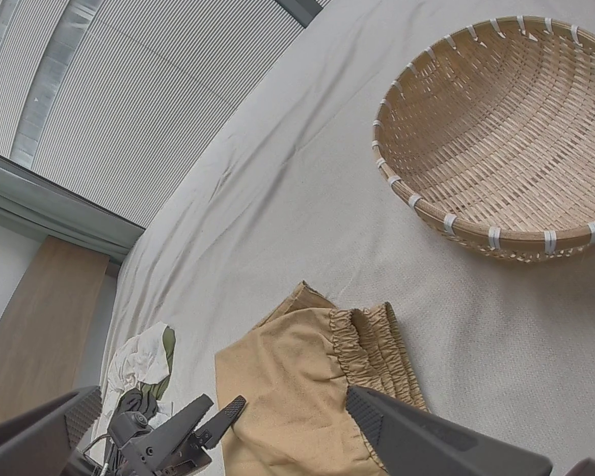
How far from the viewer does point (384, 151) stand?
27.9cm

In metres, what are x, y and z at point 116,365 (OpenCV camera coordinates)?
(-0.464, 0.342, 0.542)

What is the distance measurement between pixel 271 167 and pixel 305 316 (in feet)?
1.220

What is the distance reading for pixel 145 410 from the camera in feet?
1.415

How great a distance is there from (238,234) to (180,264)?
25.7 cm

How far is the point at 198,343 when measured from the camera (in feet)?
1.521

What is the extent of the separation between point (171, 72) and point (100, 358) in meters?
1.340

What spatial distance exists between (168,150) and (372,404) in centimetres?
133.7

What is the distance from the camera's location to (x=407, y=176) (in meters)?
0.292

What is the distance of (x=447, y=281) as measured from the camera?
0.241 metres

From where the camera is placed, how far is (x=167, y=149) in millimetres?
1148

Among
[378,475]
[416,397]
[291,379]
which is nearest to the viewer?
[378,475]

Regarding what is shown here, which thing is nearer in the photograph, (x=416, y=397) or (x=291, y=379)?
(x=416, y=397)

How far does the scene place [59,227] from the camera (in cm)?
100.9

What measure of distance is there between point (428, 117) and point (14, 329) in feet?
4.583

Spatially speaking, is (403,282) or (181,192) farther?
(181,192)

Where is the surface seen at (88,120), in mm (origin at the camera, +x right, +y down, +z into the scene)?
(-929, -584, 927)

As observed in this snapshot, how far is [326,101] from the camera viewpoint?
540 millimetres

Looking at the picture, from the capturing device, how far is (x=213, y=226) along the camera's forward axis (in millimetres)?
644

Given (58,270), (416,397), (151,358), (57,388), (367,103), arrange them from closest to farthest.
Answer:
(416,397), (367,103), (151,358), (57,388), (58,270)

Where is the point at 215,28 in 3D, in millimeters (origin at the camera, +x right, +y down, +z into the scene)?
(-288, -899, 927)

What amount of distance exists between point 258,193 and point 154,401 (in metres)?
0.511

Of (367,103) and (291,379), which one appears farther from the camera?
(367,103)
